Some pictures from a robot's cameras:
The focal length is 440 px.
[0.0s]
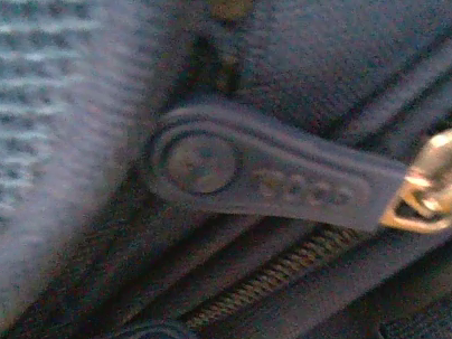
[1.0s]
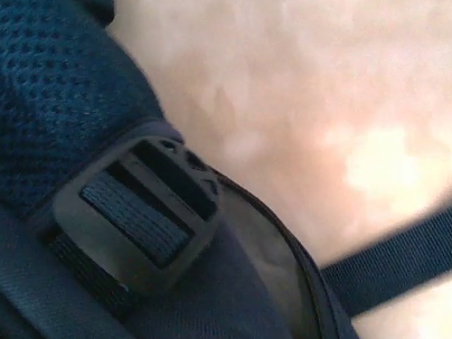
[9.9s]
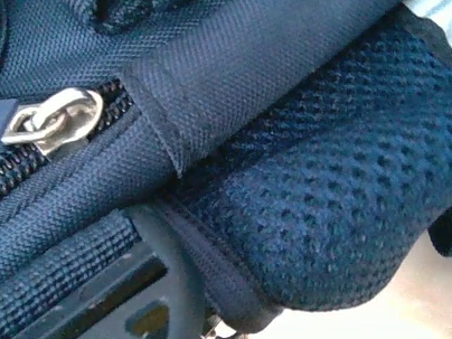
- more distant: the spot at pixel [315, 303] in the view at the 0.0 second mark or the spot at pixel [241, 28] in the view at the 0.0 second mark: spot at pixel [315, 303] in the view at the 0.0 second mark
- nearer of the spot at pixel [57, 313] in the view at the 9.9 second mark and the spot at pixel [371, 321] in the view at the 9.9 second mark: spot at pixel [57, 313] in the view at the 9.9 second mark
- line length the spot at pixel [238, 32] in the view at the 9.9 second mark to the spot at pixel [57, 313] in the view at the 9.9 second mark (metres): 0.054
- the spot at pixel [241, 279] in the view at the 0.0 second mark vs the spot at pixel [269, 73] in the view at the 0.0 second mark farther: spot at pixel [241, 279] in the view at the 0.0 second mark
